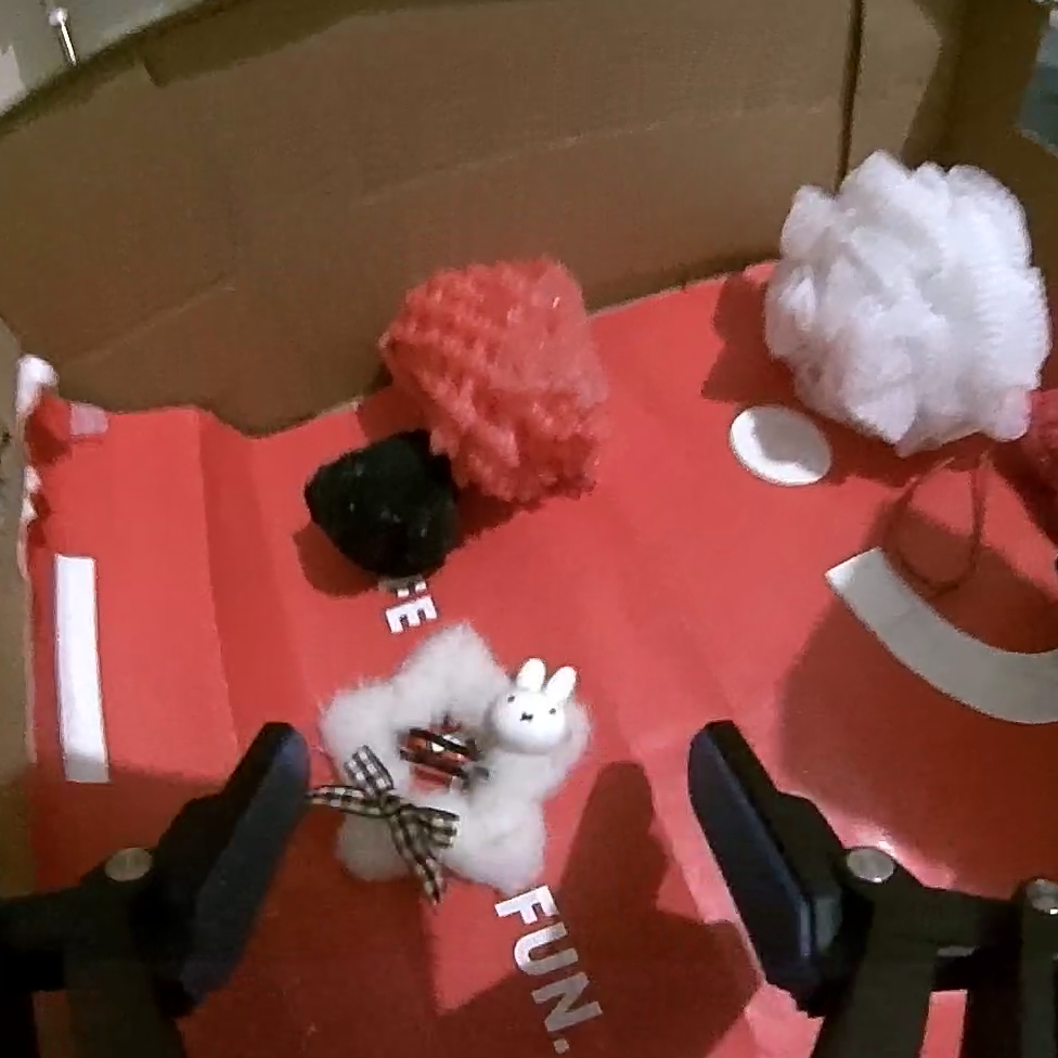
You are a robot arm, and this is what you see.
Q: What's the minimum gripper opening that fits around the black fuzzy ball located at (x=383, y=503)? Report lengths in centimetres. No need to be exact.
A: Probably around 3 cm.
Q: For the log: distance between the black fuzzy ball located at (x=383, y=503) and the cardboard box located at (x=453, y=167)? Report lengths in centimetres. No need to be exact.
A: Close to 10 cm.
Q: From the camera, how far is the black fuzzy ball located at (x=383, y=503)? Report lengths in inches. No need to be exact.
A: I'd estimate 6 in.
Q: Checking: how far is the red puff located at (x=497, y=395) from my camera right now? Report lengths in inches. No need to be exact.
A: The camera is 6 in from the red puff located at (x=497, y=395).
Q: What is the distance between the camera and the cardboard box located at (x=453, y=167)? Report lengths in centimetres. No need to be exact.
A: 16 cm.
